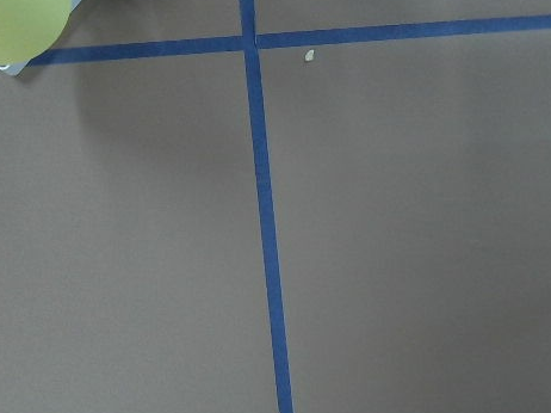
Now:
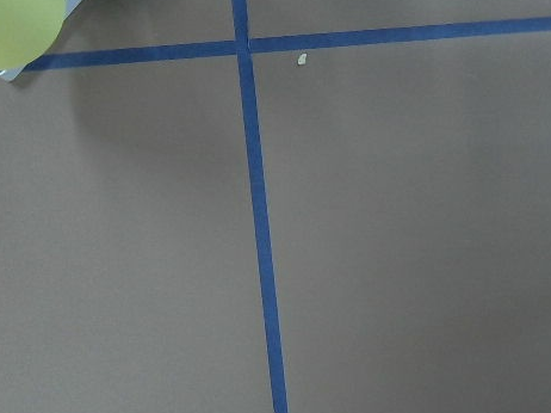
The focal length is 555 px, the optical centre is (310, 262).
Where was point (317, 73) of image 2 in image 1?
[324, 70]
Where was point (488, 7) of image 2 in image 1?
[498, 4]
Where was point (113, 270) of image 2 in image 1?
[118, 267]
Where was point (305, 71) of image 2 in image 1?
[313, 67]
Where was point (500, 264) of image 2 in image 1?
[508, 264]
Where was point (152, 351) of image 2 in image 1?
[156, 350]
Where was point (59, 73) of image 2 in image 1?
[63, 68]
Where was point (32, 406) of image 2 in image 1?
[35, 404]
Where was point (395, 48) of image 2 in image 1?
[403, 44]
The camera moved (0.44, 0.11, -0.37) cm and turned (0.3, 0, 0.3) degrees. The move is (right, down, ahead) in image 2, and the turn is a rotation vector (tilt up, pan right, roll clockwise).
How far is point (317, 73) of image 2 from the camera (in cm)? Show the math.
Same point in image 1: (324, 70)
Lens distortion: small
Corrected for the turn = (324, 70) rotated by (-0.3, 0, -0.3) degrees = (323, 73)
Parallax in x = 323 - 317 = 6 px, too small to triangulate
Estimated depth ~ 38.2 cm
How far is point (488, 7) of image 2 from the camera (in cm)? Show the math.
Same point in image 1: (498, 4)
Lens distortion: small
Corrected for the turn = (498, 4) rotated by (-0.3, 0, -0.3) degrees = (496, 7)
Parallax in x = 496 - 488 = 8 px, too small to triangulate
Estimated depth ~ 38.8 cm
